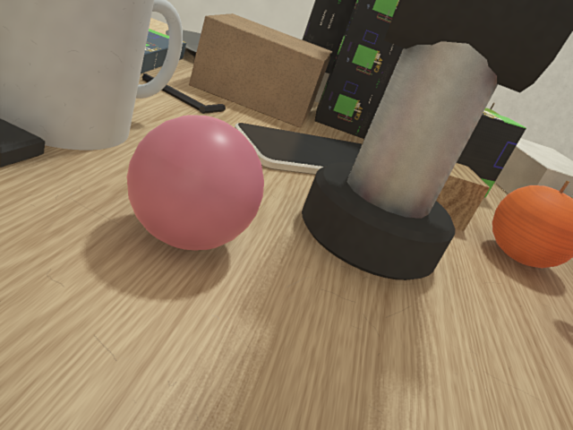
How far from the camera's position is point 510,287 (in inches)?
13.06

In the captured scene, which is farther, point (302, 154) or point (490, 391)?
point (302, 154)

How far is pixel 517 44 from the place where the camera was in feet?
0.751

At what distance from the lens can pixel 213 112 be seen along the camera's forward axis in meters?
0.451

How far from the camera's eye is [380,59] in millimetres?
508

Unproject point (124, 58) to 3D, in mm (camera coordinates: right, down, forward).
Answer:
(-99, -95, 288)

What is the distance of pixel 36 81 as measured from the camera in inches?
10.63

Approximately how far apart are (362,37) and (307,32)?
136 mm

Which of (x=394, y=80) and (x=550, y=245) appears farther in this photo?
(x=550, y=245)

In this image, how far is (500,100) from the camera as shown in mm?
4078

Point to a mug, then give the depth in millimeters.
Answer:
(79, 67), 271 millimeters

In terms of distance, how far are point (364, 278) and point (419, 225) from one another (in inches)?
1.78

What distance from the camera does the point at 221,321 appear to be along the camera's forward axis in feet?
0.673

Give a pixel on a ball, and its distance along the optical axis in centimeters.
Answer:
[195, 182], 20.3 centimeters

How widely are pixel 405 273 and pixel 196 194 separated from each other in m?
0.141

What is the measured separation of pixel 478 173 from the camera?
1.580 feet

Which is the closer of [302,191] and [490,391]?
[490,391]

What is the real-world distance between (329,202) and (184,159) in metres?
0.105

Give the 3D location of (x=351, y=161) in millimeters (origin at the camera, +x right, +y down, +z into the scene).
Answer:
(59, -49, 432)
